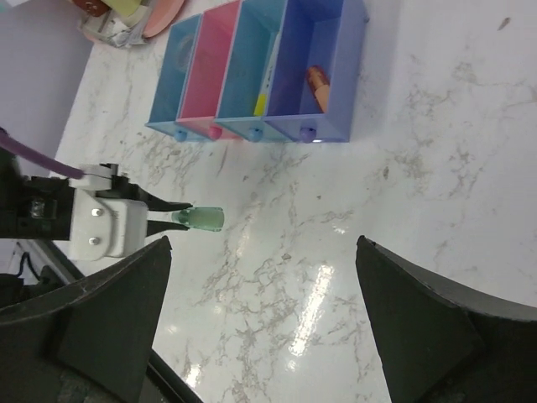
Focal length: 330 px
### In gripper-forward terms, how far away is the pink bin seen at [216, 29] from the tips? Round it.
43 centimetres

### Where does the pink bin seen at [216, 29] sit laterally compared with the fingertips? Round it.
left 7 centimetres

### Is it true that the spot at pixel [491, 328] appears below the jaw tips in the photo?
yes

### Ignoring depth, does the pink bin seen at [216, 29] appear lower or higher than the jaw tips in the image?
higher

